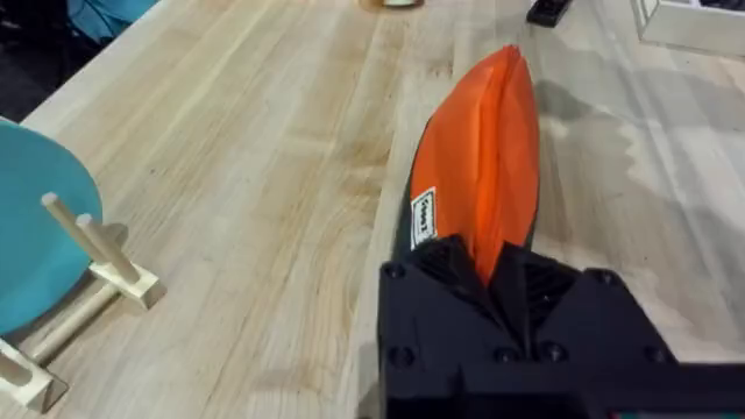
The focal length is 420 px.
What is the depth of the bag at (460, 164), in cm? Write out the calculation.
Actual size ≈ 6.3 cm
Edges: (413, 164), (538, 164)
Size in the image = 538 − 413 = 125 px
Depth = focal length × actual size / size in the image = 420 × 6.3 / 125 = 21.2 cm
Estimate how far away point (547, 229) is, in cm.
30.1
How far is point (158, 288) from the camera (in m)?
0.253
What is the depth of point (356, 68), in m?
0.431
